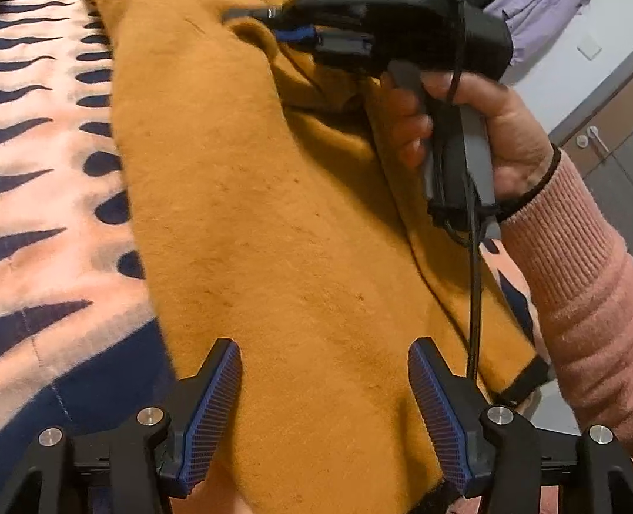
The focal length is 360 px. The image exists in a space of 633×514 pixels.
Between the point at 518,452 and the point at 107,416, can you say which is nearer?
the point at 518,452

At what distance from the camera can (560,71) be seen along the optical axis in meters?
1.16

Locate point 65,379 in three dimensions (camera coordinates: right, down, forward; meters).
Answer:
(-0.089, 0.044, 0.101)

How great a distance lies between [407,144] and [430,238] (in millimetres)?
70

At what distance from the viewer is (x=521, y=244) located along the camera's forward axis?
0.21 m

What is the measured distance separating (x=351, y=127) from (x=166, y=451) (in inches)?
10.39

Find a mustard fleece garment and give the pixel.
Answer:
[265, 222]

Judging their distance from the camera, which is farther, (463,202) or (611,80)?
(611,80)

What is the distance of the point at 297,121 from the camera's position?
252 mm

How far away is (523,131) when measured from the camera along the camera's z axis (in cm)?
18.6

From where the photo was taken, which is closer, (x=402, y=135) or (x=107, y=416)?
(x=107, y=416)

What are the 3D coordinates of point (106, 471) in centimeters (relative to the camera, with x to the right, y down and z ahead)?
(-4.9, 5.0, 6.3)

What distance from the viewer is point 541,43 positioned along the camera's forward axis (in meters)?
1.13

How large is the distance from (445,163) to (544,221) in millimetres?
77

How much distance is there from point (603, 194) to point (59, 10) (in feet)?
5.74

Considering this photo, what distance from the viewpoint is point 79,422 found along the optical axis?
0.10 metres

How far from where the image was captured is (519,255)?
8.62 inches

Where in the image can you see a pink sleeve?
(618,339)

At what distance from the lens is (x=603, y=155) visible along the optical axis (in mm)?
1134
